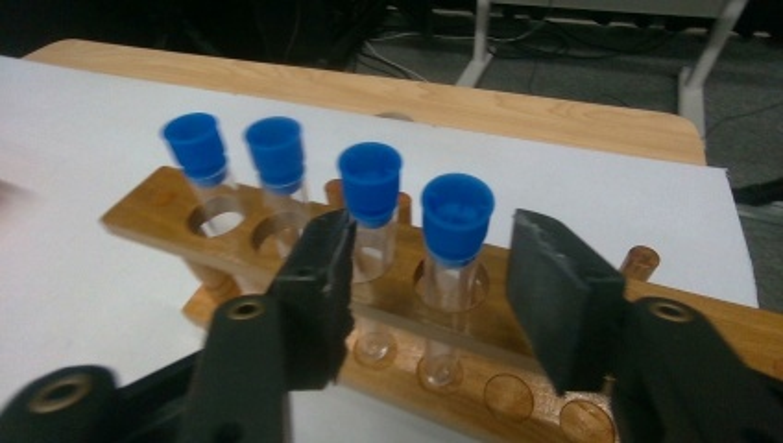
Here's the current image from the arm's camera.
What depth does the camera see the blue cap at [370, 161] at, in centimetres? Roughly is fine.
10 cm.
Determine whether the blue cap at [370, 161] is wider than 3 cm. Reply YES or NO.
NO.
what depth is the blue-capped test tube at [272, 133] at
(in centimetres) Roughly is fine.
12 cm.
